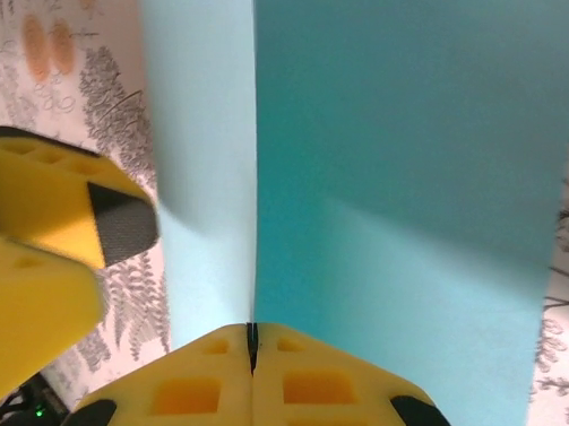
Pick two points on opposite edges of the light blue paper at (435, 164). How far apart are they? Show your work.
Physical span: about 8.1 cm
Edges: (259, 142), (560, 181)
Apparent span = sqrt((560 - 259)^2 + (181 - 142)^2) = 304 px
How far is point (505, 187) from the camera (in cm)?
9.3
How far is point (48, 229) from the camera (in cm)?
14.1
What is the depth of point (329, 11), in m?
0.114
